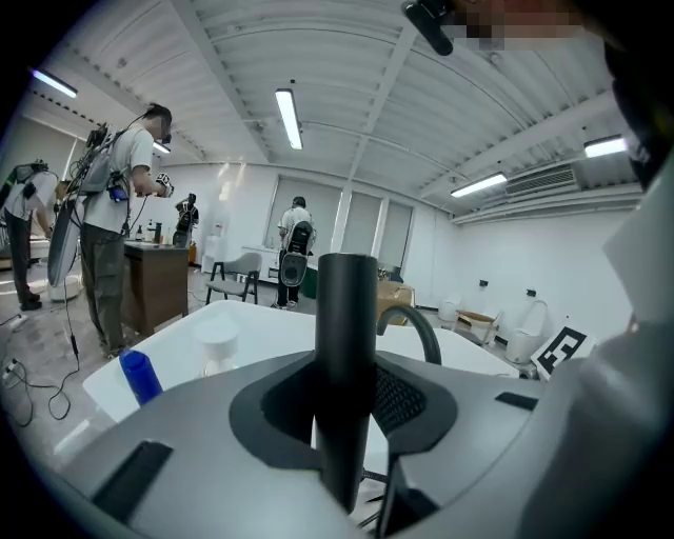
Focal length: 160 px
What depth would a depth sensor at the camera report for pixel <320, 218>? I need it in cm. Just the number.

353

What is the depth value of pixel <391, 221>? I need it in cm. Just the number.

377

Tell me the distance from the camera to pixel <457, 295>. I need it in cm. Just the number.

331

I'm trying to figure out if pixel <302, 303> or pixel <400, 266> is closer to the camera. Which?

pixel <302, 303>

Can you measure pixel <391, 221> to pixel <320, 218>? I need it in cm. Just the number.

173

What's the camera's distance to pixel <291, 170>? I need it in cm. Just the number.

320

How far is pixel <430, 296> from me, looking through this camera? I need it in cm. Just the number.

391

